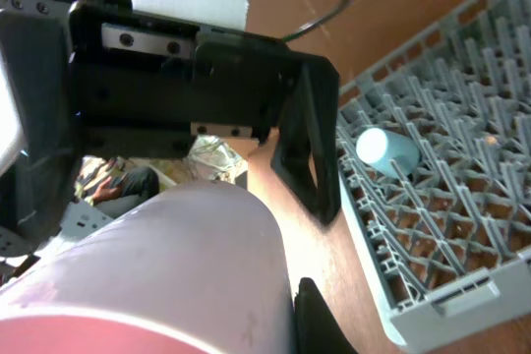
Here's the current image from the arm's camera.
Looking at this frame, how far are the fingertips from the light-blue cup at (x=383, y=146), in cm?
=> 43.6 centimetres.
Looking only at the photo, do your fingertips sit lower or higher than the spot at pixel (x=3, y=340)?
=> Higher.
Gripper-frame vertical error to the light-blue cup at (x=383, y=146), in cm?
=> 9.2 centimetres down.
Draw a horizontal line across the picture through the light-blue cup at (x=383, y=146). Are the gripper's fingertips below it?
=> Yes.
